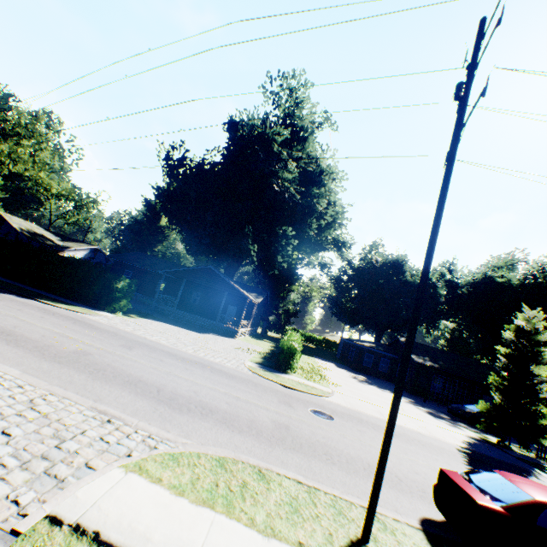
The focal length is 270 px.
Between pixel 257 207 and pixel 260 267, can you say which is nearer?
pixel 257 207

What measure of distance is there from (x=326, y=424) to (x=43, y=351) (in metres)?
10.8

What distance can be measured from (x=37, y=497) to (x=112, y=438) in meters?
1.89

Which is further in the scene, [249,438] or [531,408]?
[531,408]

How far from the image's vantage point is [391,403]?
5.45 meters

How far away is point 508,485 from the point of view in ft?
19.9

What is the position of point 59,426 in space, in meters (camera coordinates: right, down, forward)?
(-4.45, 3.17, 5.69)

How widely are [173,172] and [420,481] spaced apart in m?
33.3

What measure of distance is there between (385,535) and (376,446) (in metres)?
5.44

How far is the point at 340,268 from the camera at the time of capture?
194 ft

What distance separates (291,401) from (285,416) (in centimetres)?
237

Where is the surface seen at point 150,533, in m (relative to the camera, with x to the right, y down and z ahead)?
(-1.74, 3.70, 3.88)

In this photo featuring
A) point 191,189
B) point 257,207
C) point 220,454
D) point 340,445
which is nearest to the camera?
point 220,454

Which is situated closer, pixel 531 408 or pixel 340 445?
pixel 340 445

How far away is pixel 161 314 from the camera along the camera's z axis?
3011cm

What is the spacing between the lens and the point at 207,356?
16.4 meters

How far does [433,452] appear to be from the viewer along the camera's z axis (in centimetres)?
1177

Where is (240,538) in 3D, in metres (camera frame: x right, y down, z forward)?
(-0.51, 4.14, 4.27)

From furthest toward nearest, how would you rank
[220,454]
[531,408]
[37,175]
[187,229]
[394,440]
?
[37,175], [187,229], [531,408], [394,440], [220,454]

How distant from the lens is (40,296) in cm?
1869

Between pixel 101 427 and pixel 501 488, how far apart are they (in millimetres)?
8941

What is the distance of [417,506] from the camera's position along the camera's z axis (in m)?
7.06

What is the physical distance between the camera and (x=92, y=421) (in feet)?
20.5
